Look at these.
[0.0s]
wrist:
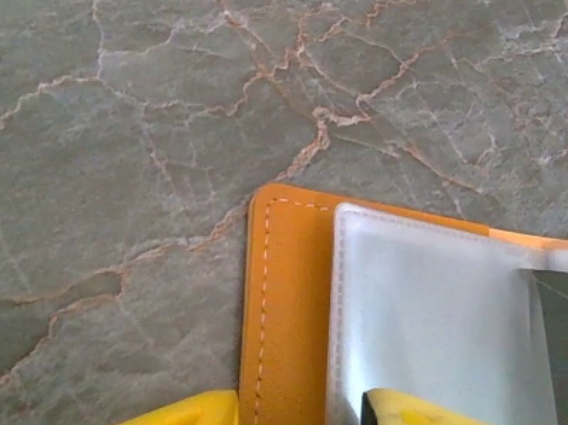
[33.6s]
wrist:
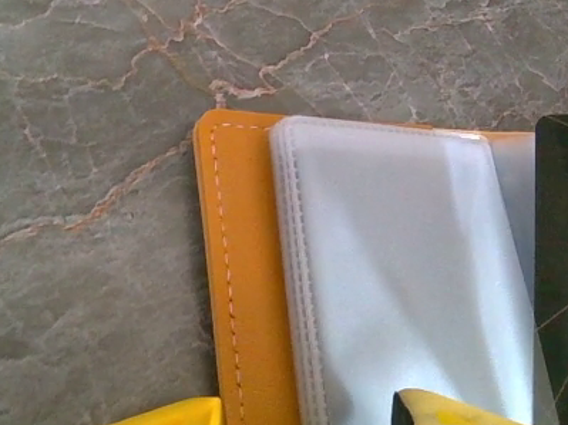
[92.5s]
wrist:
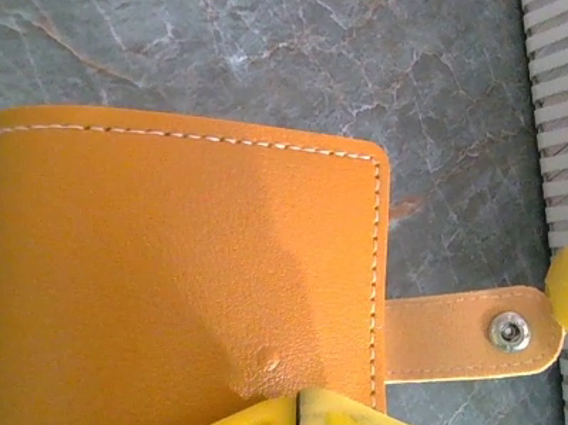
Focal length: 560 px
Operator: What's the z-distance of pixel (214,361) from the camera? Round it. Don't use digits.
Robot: Nine centimetres.
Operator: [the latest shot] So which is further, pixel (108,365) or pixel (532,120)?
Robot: Pixel (532,120).
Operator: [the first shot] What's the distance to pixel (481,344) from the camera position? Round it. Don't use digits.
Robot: Twelve centimetres.
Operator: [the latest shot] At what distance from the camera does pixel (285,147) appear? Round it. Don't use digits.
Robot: Nine centimetres.
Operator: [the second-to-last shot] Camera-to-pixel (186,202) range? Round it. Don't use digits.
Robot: Eleven centimetres.
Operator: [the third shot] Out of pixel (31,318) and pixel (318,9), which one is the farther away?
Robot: Pixel (318,9).
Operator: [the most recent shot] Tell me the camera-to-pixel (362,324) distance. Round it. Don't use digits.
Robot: Ten centimetres.
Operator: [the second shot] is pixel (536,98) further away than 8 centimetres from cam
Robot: Yes.
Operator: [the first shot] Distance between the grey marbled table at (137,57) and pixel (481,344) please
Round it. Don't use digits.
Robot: Nine centimetres.
